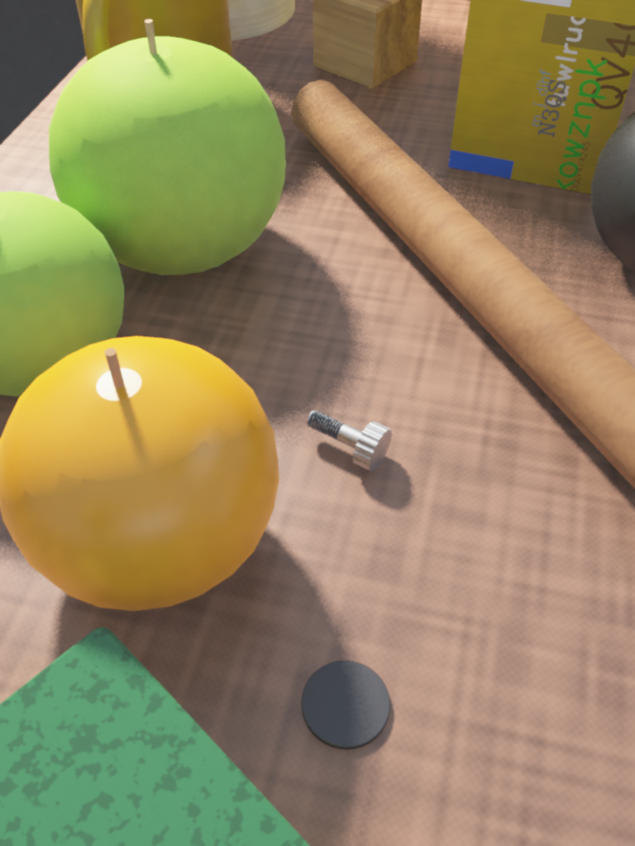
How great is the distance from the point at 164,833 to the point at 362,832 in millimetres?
52

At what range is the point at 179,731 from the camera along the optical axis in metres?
0.165

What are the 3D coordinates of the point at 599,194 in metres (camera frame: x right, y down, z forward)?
(0.101, -0.082, 0.291)

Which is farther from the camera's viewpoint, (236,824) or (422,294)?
(422,294)

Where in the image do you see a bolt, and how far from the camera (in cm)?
(363, 442), 24.2 cm

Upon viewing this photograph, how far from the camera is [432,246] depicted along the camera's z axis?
296 millimetres

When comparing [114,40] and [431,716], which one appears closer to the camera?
[431,716]

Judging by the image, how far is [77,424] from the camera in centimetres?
18.0

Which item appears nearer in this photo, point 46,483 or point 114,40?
point 46,483

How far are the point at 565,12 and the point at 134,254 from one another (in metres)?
0.182

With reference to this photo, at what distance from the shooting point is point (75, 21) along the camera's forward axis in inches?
99.86

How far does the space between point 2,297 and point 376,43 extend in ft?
0.825

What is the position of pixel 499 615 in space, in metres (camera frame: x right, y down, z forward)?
(0.049, 0.052, 0.218)

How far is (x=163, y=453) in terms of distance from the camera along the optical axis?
0.178m

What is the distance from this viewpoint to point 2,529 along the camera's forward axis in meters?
0.237

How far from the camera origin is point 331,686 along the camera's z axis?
0.668 feet

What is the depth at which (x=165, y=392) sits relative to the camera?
186mm

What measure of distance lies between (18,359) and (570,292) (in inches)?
7.79
